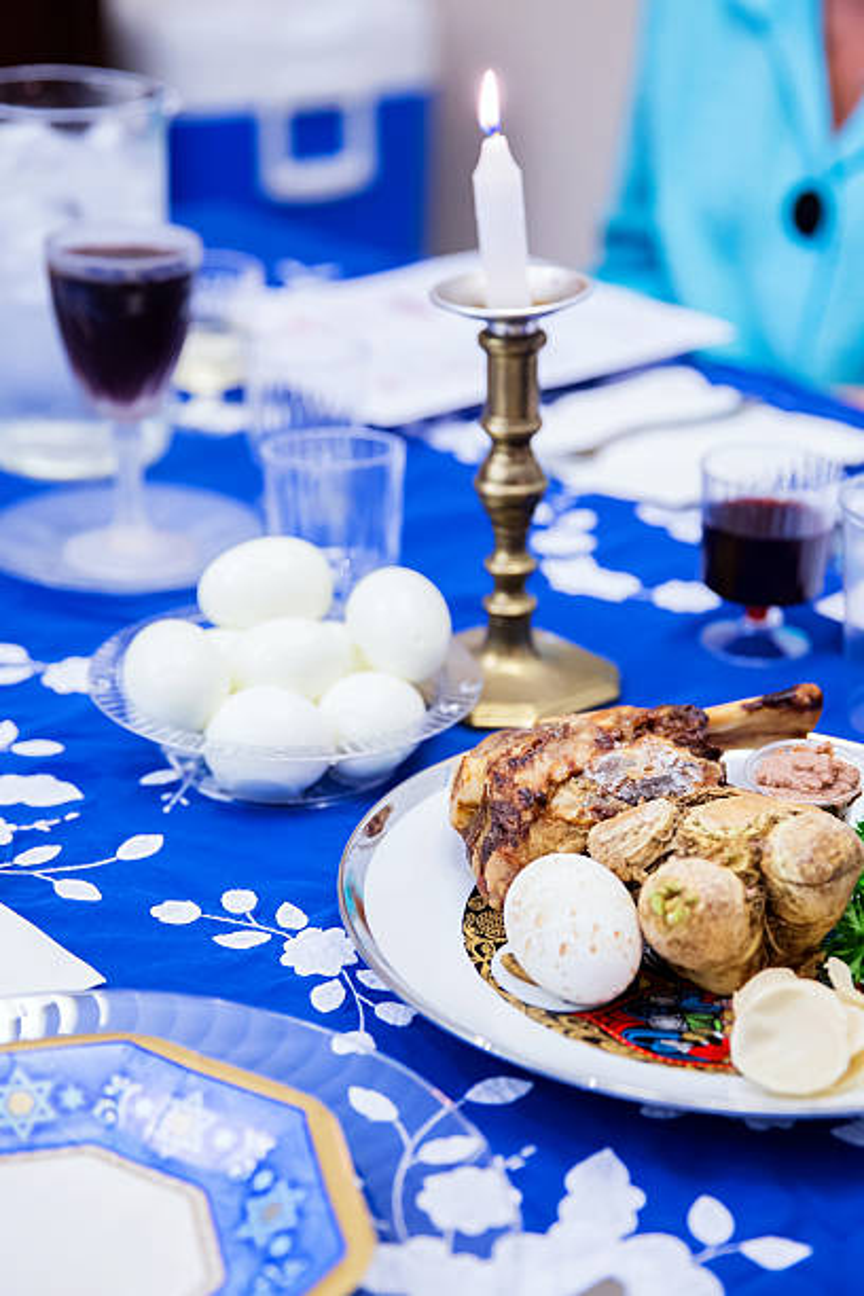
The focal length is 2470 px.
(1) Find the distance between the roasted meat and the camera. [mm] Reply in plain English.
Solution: 896 mm from the camera.
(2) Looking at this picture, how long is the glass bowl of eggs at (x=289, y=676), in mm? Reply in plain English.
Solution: Around 156 mm, longest side.
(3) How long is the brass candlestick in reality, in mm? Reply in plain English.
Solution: I'd guess 196 mm.
